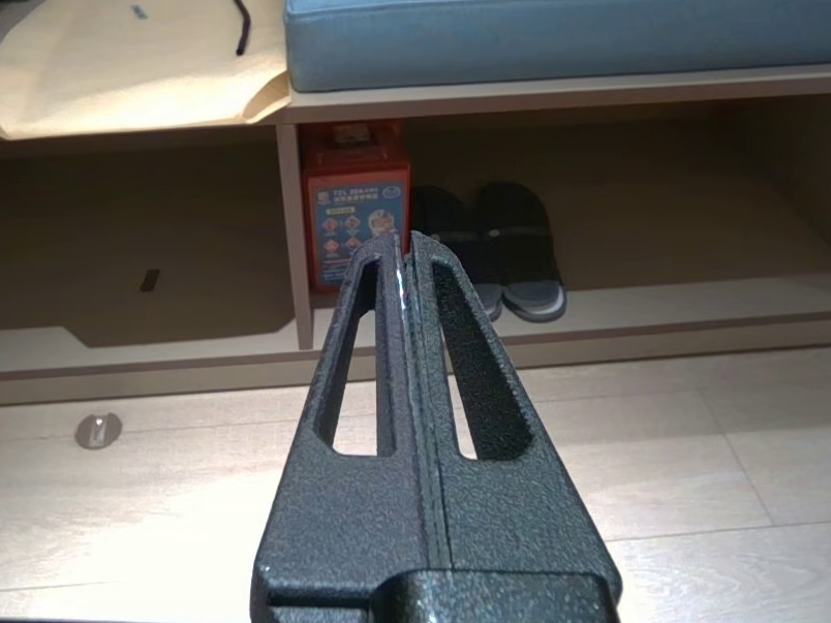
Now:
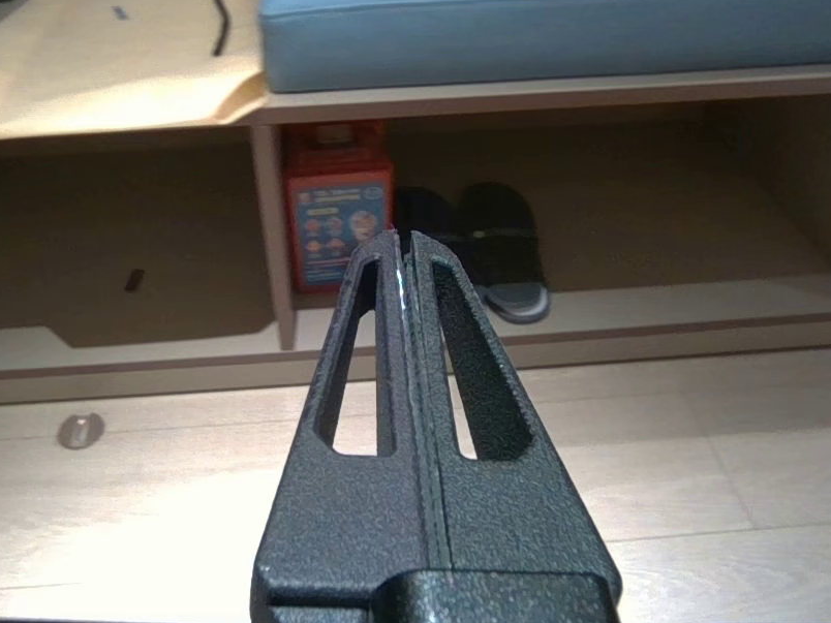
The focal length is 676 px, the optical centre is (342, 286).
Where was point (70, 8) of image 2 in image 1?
[89, 8]
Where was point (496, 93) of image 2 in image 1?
[520, 92]
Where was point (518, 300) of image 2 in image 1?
[535, 298]
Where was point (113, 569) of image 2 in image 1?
[135, 569]
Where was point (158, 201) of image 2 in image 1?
[172, 201]
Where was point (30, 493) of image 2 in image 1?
[50, 493]
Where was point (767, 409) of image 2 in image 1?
[783, 407]
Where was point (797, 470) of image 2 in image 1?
[814, 467]
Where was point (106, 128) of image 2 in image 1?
[133, 128]
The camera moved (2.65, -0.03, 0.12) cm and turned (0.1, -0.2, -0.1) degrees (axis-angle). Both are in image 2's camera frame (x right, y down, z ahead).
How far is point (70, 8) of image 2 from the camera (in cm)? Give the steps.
Match in image 1: (89, 8)
Lens distortion: small
Corrected for the turn = (89, 8) rotated by (-0.1, 0.2, 0.1) degrees = (92, 9)
Parallax in x = 92 - 70 = 22 px
Pixels from centre = 92 - 342 = -250 px
Depth = (focal length * move right - pixels from centre * move ahead) / parallax = (676 * 2.65 - (-250) * 0.12) / 22 = (1791.4 - (-30)) / 22 = 1821.4 / 22 = 82.8 cm
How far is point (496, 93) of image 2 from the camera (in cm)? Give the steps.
Match in image 1: (520, 92)
Lens distortion: small
Corrected for the turn = (520, 92) rotated by (-0.1, 0.2, 0.1) degrees = (523, 93)
Parallax in x = 523 - 496 = 27 px
Pixels from centre = 523 - 342 = 181 px
Depth = (focal length * move right - pixels from centre * move ahead) / parallax = (676 * 2.65 - 181 * 0.12) / 27 = (1791.4 - 21.72) / 27 = 1769.68 / 27 = 65.5 cm
